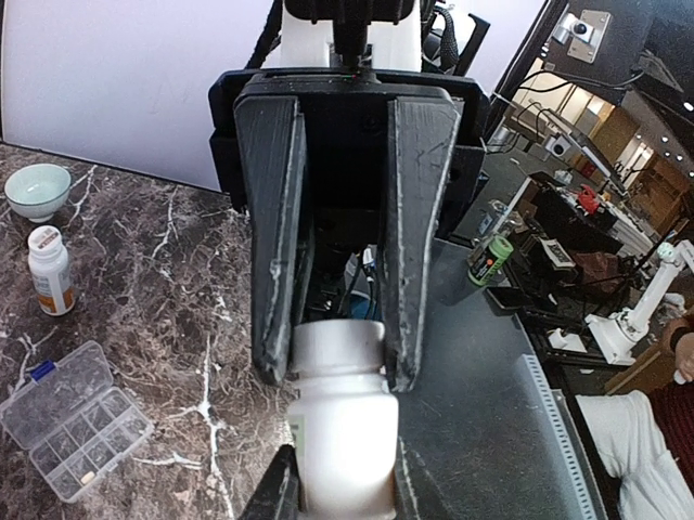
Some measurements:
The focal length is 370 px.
**Along the viewing direction, how far away is the spot at pixel <591, 154>, in mm? Just the number.**
549

**What is the range offset of the spot at pixel <181, 151> behind the spot at pixel <628, 61>, in mm? Just the number.**
244

**What's the camera's distance to the spot at pixel <140, 397>, in mm? Just the number.**
349

**Distance of the spot at pixel <318, 375> from the lens, in mm? Just the number.**
83

**Which is closer to the camera if you compare the spot at pixel <471, 139> and the spot at pixel <564, 263>?**
spot at pixel <471, 139>

